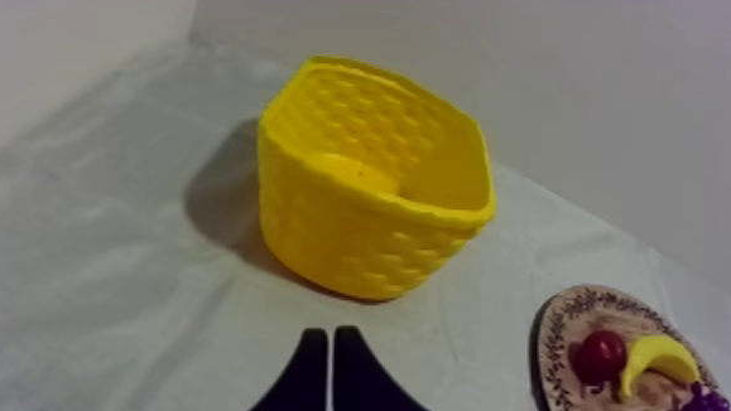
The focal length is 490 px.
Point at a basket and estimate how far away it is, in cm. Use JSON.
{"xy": [379, 199], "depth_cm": 33.0}
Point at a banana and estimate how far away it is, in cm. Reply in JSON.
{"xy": [659, 354], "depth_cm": 39.9}
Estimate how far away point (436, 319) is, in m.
0.390
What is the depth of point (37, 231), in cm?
35.2
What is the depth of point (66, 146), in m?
0.437
